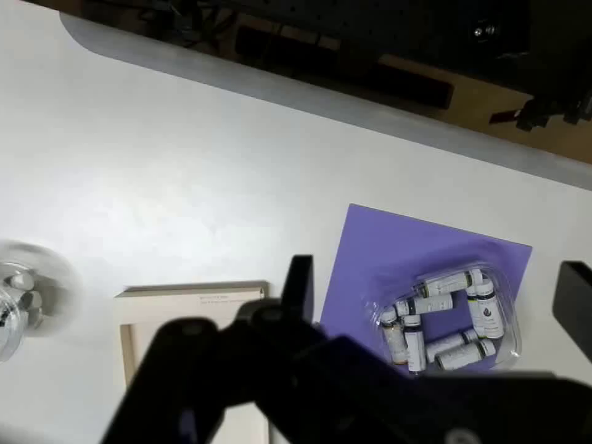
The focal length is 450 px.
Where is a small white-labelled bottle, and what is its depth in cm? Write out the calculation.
Location: (488, 319)
Edges: (474, 268), (492, 338)
Size in the image = sqrt((492 - 474)^2 + (338 - 268)^2) = 72 px
Physical size ≈ 9.5 cm
Depth = focal length * physical size / size in the image = 450 * 9.5 / 72 = 59.4 cm
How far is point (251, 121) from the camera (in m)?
0.56
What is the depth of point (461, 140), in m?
0.60
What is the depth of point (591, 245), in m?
0.63
